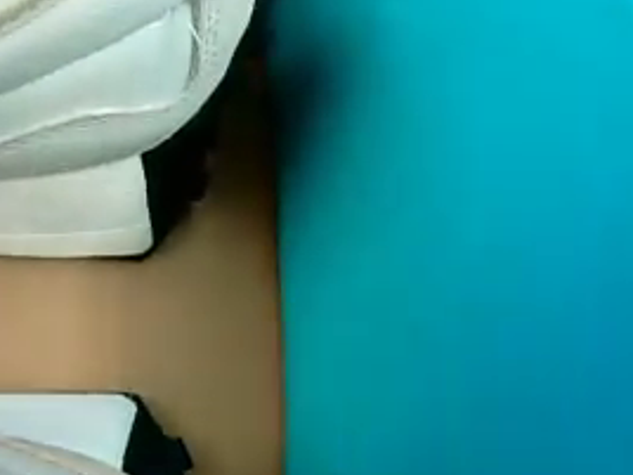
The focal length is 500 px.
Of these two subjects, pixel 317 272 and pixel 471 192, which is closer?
pixel 471 192

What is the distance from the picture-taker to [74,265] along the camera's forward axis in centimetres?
13.9

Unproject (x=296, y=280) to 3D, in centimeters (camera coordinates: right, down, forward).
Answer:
(-0.6, 1.3, 15.5)

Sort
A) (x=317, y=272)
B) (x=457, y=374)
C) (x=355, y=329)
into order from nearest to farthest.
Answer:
(x=457, y=374), (x=355, y=329), (x=317, y=272)

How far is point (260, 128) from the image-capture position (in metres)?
0.179

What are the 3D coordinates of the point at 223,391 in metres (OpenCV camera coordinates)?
(-0.029, 0.047, 0.147)

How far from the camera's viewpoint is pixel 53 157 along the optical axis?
0.319ft

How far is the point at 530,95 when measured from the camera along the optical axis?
2.80 inches

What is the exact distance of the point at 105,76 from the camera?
8.2 centimetres

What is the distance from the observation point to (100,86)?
0.273 feet

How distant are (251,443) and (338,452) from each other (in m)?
0.039

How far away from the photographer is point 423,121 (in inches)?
3.84

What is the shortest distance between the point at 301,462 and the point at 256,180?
0.094 metres

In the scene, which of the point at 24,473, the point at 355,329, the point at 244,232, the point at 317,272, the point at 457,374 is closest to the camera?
the point at 24,473

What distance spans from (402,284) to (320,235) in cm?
4.3

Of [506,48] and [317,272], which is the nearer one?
[506,48]

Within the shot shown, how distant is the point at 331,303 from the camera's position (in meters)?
0.131

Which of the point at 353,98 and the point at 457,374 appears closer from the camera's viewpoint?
the point at 457,374

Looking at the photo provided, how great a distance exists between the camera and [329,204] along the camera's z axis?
137 mm

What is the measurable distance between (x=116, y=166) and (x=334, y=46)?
0.068 metres

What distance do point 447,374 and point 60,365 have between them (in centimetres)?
10.8

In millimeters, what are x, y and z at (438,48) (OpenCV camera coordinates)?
(25, -38, 92)

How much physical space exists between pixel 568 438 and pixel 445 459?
0.029 metres
